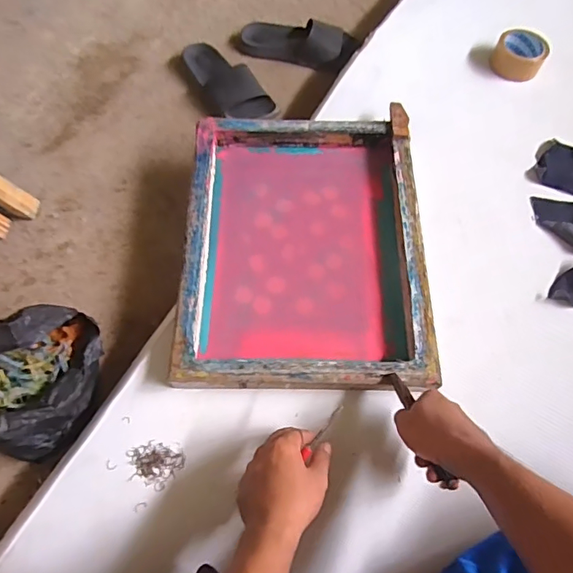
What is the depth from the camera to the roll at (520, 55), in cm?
92.9
